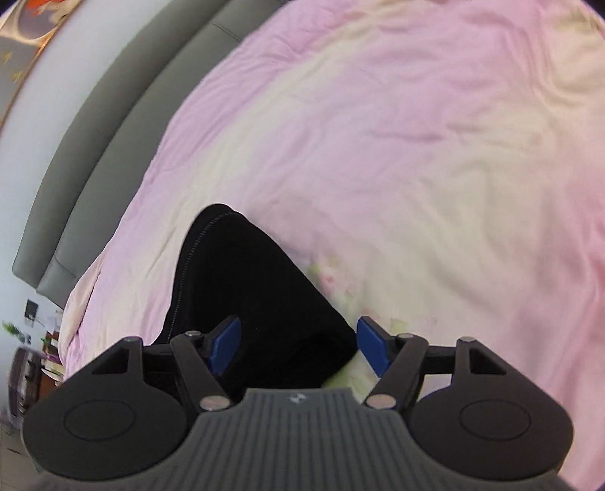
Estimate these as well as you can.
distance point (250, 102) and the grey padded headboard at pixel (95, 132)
81.4 centimeters.
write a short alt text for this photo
a gripper reaching for a black cloth item on a bed.
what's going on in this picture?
a black gripper with blue pads is positioned around a dark piece of fabric lying on a bed with pastel bedding.
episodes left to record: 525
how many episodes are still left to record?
525 episodes
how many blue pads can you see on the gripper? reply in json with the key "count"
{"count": 2}
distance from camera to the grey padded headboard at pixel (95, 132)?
86.1 centimeters.
